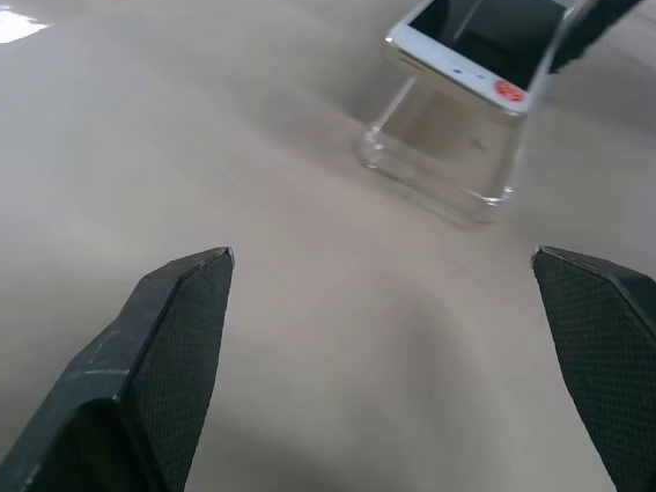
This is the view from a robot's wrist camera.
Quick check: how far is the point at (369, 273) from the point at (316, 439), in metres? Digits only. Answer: 0.057
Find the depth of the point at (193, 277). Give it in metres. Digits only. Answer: 0.079
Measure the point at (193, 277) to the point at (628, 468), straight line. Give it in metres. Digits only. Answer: 0.074
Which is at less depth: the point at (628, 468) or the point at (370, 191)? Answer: point at (628, 468)
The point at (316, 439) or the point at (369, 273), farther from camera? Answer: point at (369, 273)
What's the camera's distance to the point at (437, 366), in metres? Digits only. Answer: 0.131
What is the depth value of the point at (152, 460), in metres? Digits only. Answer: 0.062
